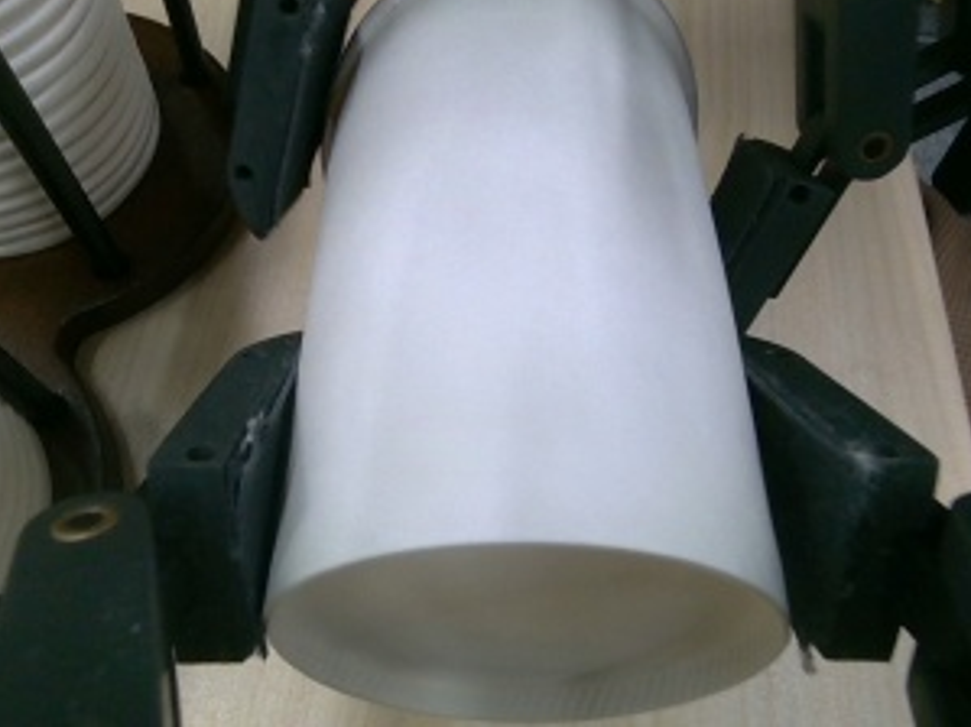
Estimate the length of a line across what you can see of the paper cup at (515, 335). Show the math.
True size ≈ 4.6 cm
Endpoints: (304, 366), (728, 305)
Size in pixels = √((728 − 304)² + (366 − 305)²) = 428 px
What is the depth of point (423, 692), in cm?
8.2
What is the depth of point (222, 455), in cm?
6.5
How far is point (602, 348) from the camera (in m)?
0.063
